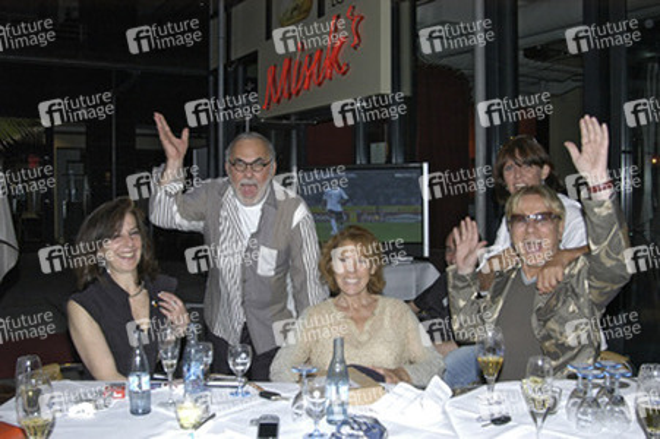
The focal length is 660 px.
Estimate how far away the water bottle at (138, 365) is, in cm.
172.4
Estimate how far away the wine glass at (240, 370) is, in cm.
184.0
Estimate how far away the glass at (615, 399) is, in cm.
156.0
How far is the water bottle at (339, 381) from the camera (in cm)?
162.0
